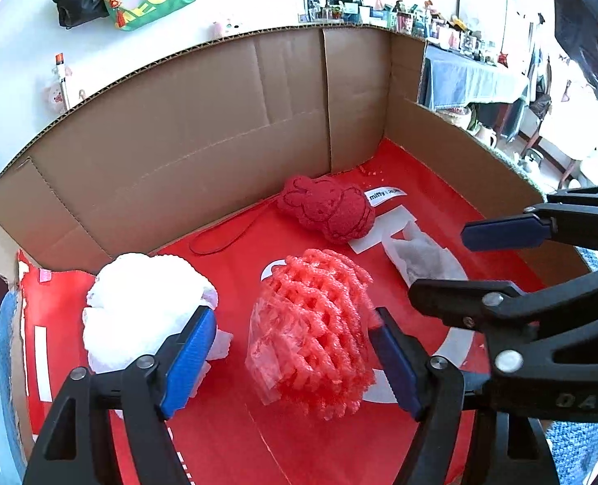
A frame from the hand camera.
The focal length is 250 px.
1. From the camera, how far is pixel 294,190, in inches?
7.4 in.
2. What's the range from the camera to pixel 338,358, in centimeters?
9.2 cm, roughly.
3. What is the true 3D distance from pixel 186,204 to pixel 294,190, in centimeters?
I'd say 8.4 cm.
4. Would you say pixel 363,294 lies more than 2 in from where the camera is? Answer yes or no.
Yes
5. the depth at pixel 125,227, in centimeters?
Its depth is about 16.5 cm.
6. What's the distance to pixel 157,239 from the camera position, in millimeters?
Estimated at 189 mm.
